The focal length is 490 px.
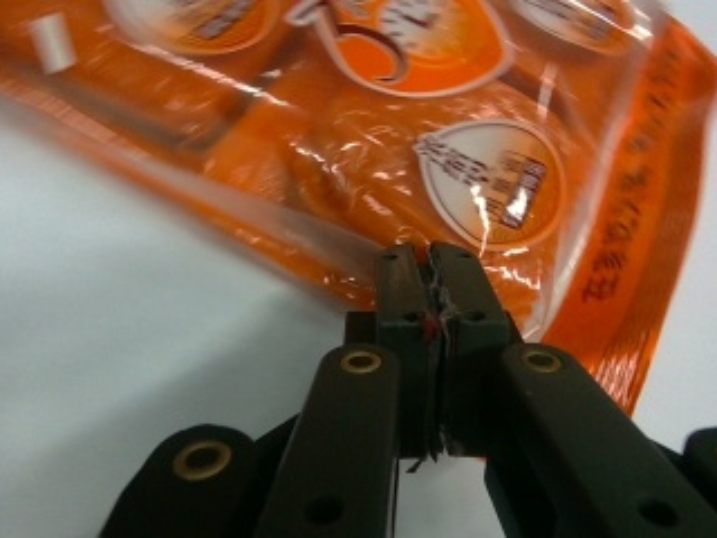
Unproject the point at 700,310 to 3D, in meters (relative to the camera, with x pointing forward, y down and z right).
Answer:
(0.163, 0.014, 0.119)

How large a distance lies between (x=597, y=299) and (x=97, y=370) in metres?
0.146

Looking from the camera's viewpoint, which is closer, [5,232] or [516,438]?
[516,438]

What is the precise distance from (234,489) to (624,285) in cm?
14.0

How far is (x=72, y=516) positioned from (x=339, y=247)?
0.301 feet

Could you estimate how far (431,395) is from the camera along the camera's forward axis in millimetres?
84

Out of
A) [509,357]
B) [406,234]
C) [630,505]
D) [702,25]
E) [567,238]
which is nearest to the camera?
[630,505]

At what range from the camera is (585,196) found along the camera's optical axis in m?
0.158

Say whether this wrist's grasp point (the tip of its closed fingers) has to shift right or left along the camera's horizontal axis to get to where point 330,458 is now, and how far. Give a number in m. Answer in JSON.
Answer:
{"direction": "left", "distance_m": 0.017}

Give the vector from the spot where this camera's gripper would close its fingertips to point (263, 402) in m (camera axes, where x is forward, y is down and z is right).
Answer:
(0.022, 0.029, -0.040)

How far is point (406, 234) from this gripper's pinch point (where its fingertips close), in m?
0.022

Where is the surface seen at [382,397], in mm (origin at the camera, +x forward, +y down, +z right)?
(66, 17, 3)

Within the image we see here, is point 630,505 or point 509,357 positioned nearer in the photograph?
point 630,505

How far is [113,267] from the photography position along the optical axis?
0.140 meters

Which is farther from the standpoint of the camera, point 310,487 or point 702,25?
point 702,25

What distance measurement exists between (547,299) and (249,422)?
8.9 cm

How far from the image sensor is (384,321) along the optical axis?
83 millimetres

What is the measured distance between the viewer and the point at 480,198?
0.138 m

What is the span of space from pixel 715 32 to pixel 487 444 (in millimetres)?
244

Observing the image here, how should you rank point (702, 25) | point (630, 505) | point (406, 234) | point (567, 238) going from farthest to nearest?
point (702, 25) → point (567, 238) → point (406, 234) → point (630, 505)

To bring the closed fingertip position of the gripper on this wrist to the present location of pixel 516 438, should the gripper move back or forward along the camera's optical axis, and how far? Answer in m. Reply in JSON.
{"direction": "back", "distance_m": 0.046}

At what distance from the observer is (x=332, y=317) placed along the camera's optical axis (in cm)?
14.0

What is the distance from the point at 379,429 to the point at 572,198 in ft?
0.406

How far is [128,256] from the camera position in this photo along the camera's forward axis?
5.52 inches

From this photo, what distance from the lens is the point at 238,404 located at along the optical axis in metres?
0.134

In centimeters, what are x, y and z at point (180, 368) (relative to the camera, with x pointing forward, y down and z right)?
(13.4, 2.7, -4.9)

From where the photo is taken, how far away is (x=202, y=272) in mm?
135
